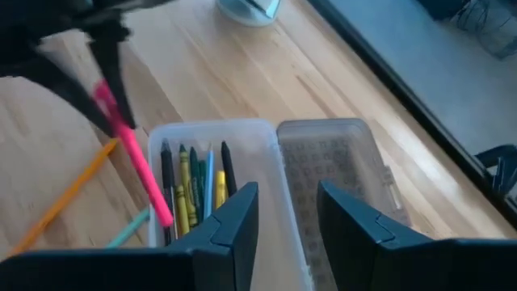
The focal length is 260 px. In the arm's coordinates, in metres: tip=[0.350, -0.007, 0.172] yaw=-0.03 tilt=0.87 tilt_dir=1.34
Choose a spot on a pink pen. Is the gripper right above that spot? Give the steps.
Pink pen: at (105, 99)
Where the gripper would land: (231, 245)
Offset right in the image ≈ -0.117 m
Offset up in the image ≈ 0.093 m
Image right, in the arm's axes = (cos(yaw), sin(yaw)) = (cos(-0.03), sin(-0.03)) = (1.000, -0.030)
Image up, in the arm's axes = (-sin(yaw), cos(yaw)) = (0.030, 1.000)
Move = offset right · image right + offset up · image up = -0.117 · (1.000, -0.030) + 0.093 · (0.030, 1.000) = (-0.114, 0.097) m
Goal = tip + move = (0.350, -0.007) + (-0.114, 0.097) = (0.236, 0.090) m
Distance to move = √((-0.114)² + 0.097²) = 0.150 m
Lined up (within 0.02 m)? 0.150 ≥ 0.02, so no
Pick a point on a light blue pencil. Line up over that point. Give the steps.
Light blue pencil: at (130, 229)
Where the gripper would land: (231, 245)
Offset right in the image ≈ -0.097 m
Offset up in the image ≈ 0.010 m
Image right, in the arm's axes = (cos(yaw), sin(yaw)) = (cos(-0.03), sin(-0.03)) = (1.000, -0.030)
Image up, in the arm's axes = (-sin(yaw), cos(yaw)) = (0.030, 1.000)
Move = offset right · image right + offset up · image up = -0.097 · (1.000, -0.030) + 0.010 · (0.030, 1.000) = (-0.097, 0.013) m
Goal = tip + move = (0.350, -0.007) + (-0.097, 0.013) = (0.253, 0.006) m
Distance to move = √((-0.097)² + 0.013²) = 0.098 m
Already lined up (within 0.02 m)? 0.098 ≥ 0.02, so no
